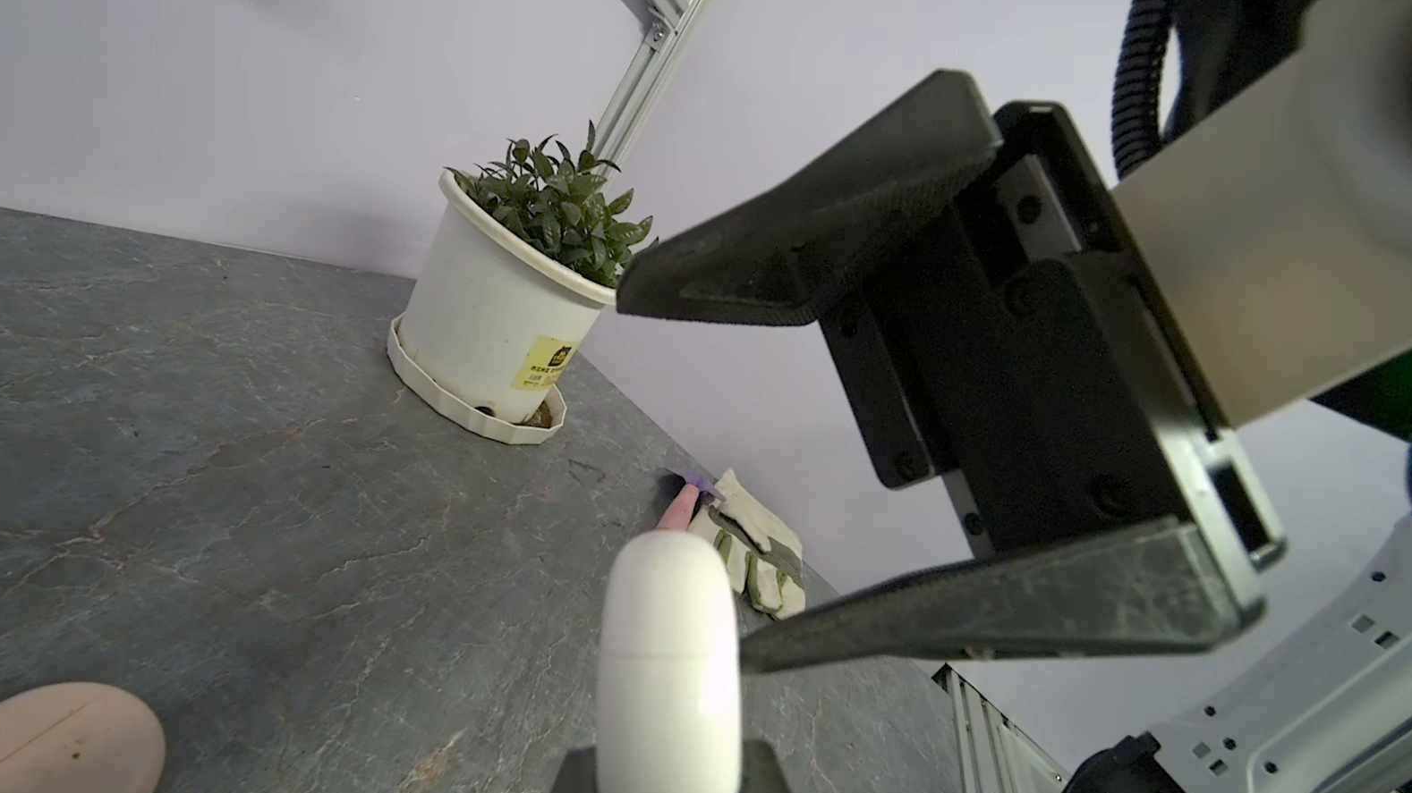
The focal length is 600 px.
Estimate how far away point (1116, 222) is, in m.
0.112
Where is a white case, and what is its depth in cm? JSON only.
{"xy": [668, 656], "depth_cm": 8.1}
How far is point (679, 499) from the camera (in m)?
0.563
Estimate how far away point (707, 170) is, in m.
0.787
